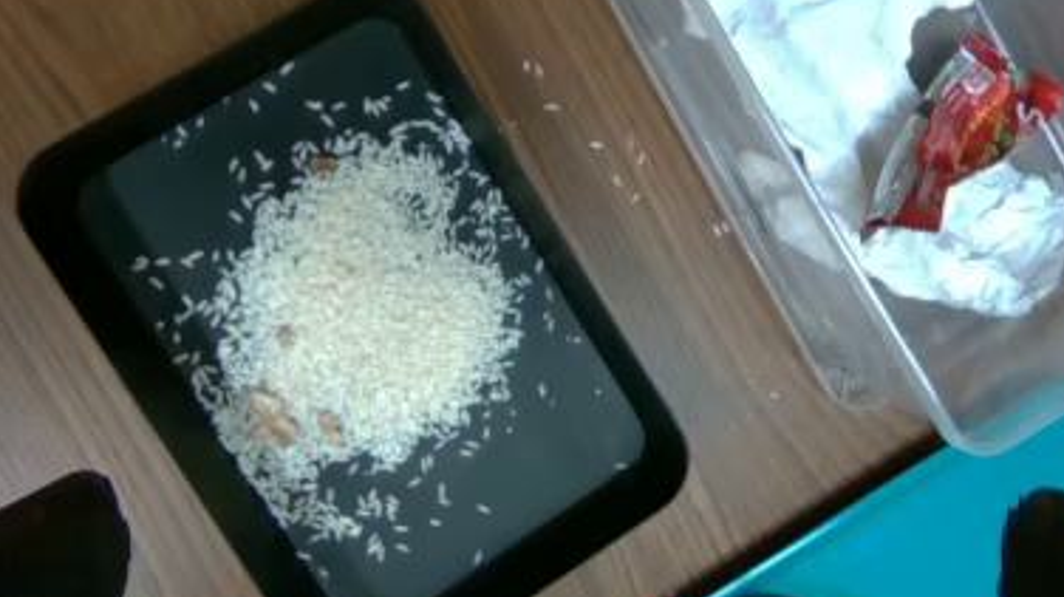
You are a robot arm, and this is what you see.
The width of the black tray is 7.9 in.
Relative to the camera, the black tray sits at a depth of 16.1 in.
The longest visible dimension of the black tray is 11.4 in.
